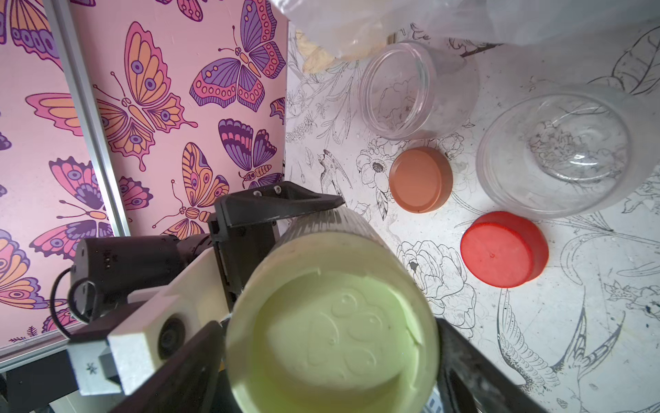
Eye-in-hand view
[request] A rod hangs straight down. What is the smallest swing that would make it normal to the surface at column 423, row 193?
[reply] 1 degree
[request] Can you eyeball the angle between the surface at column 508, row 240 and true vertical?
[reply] 87 degrees
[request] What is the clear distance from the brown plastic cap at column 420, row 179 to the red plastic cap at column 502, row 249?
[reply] 4.5 centimetres
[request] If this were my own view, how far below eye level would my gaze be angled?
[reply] 35 degrees
